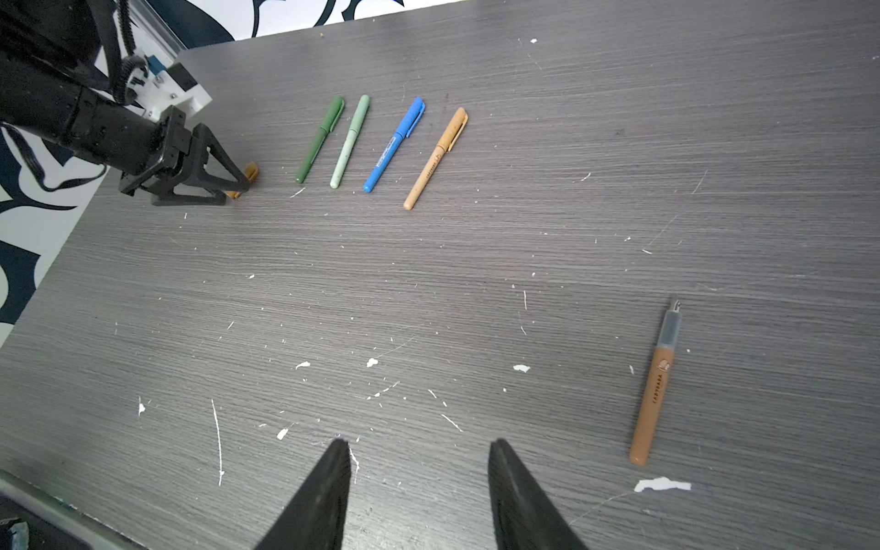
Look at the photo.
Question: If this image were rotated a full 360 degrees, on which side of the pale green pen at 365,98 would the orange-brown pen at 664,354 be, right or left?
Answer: right

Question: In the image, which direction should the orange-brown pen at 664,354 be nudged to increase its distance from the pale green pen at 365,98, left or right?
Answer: right

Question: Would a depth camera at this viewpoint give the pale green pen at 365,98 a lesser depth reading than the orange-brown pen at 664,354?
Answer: no

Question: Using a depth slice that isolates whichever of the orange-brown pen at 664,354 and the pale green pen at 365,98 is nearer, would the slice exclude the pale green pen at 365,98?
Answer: yes

